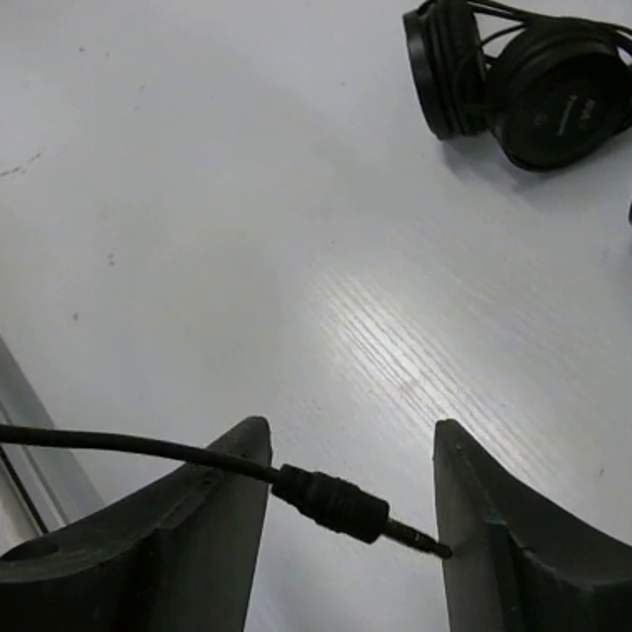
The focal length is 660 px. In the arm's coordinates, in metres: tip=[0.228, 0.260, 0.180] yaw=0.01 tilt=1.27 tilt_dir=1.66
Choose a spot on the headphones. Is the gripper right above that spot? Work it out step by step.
Headphones: pixel (569, 82)
Where the gripper would land: (460, 524)
Error right in the image ≈ 0.068 m
Error up in the image ≈ 0.184 m
Image right, in the arm's axes = (cos(yaw), sin(yaw)) = (cos(0.01), sin(0.01)) = (1.000, 0.010)
Image up, in the arm's axes = (-sin(yaw), cos(yaw)) = (-0.010, 1.000)
Move = error right × image right + error up × image up = 0.068 × (1.000, 0.010) + 0.184 × (-0.010, 1.000) = (0.066, 0.185) m
Target = tip + move = (0.228, 0.260) + (0.066, 0.185) = (0.294, 0.445) m
Length of the move = √(0.066² + 0.185²) = 0.196 m
Lined up (within 0.02 m)? 0.196 ≥ 0.02, so no
